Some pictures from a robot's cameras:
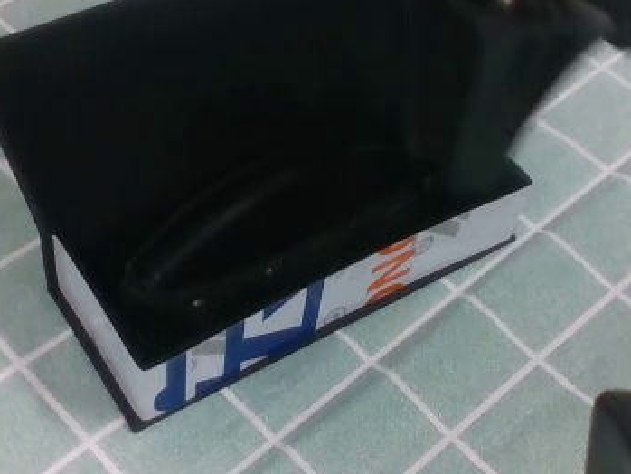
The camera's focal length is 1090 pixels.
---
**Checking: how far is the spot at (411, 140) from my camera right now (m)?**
0.395 metres.

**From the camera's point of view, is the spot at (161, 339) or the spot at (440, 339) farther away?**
The spot at (440, 339).

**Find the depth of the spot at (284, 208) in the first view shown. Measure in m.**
0.386 metres.

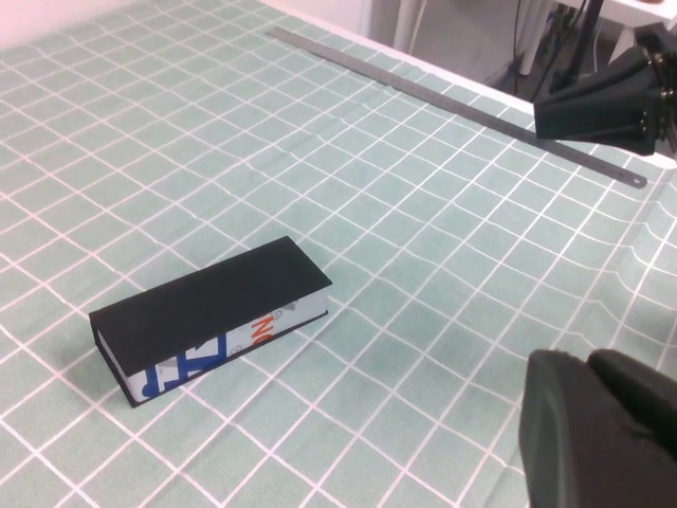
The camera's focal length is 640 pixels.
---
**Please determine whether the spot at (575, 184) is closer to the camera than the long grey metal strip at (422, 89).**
Yes.

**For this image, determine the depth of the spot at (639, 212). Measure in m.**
0.669 metres.

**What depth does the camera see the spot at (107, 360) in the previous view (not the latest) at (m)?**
0.364 metres.

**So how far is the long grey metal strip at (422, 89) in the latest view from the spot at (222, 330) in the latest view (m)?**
0.484 metres.

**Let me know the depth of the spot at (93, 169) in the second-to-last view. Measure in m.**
0.354 metres.

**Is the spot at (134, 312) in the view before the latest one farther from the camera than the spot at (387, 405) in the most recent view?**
No.

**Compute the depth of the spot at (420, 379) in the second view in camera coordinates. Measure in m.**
0.488 metres.

